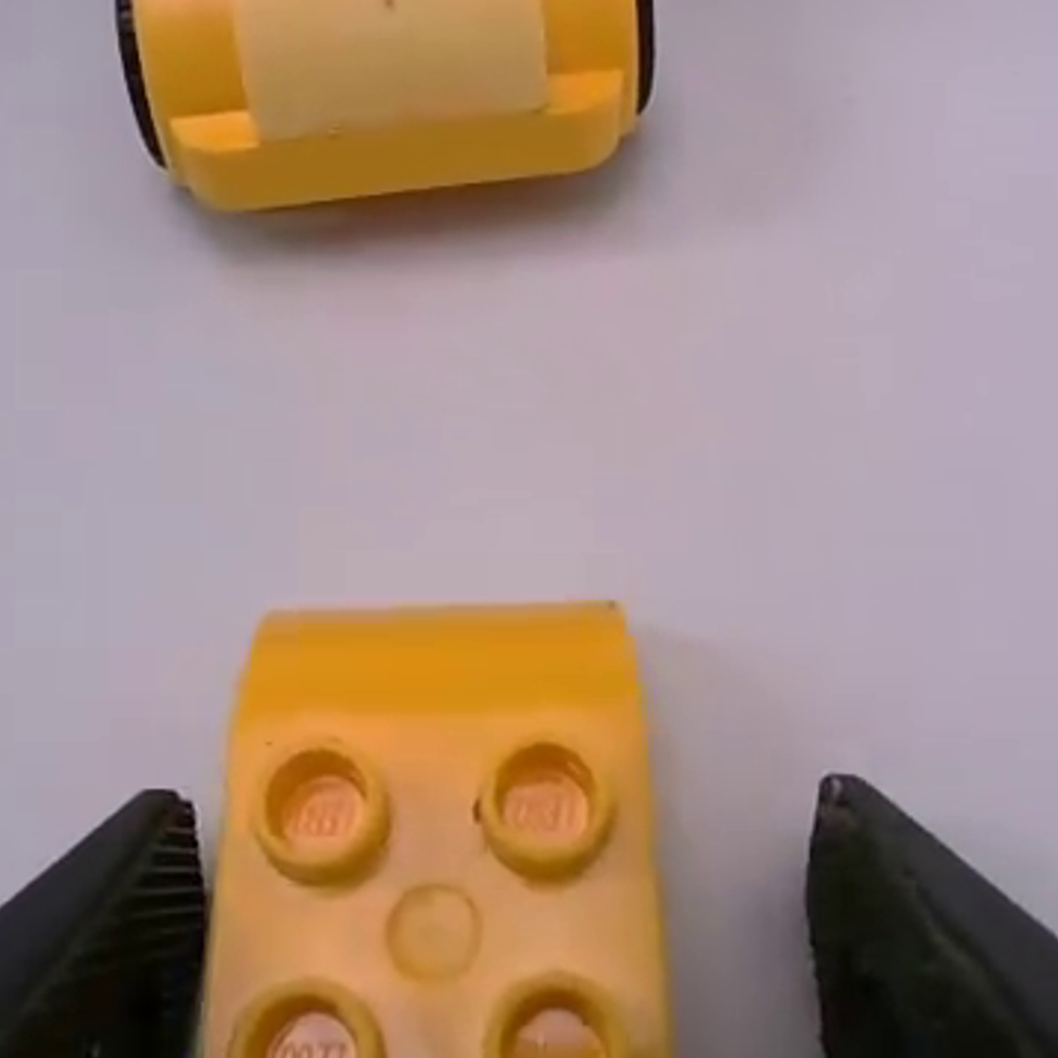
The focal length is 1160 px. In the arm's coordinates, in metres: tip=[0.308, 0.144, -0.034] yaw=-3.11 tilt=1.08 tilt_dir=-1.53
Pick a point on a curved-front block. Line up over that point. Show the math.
Curved-front block: pixel (432, 888)
Spot straight below the gripper: (499, 849)
Gap right in the picture ≈ -0.003 m
Gap up in the picture ≈ -0.007 m
Picture right, in the arm's axes = (cos(yaw), sin(yaw)) = (cos(-3.11), sin(-3.11)) = (-1.000, -0.032)
Picture up, in the arm's axes = (-sin(yaw), cos(yaw)) = (0.032, -1.000)
Move = gap right · picture right + gap up · picture up = -0.003 · (-1.000, -0.032) + (-0.007) · (0.032, -1.000) = (0.003, 0.007) m
Goal = tip + move = (0.308, 0.144) + (0.003, 0.007) = (0.311, 0.151) m
Distance to move = √(0.003² + 0.007²) = 0.008 m
Lined up before the move (within 0.02 m)? 0.008 < 0.02, so yes
